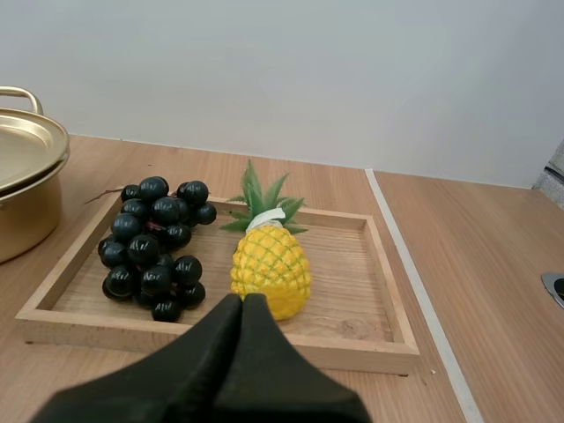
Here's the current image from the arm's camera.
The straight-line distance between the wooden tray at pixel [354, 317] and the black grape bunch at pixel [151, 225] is 17 cm.
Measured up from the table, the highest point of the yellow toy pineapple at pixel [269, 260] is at 7 cm.
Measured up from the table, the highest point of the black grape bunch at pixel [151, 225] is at 7 cm.
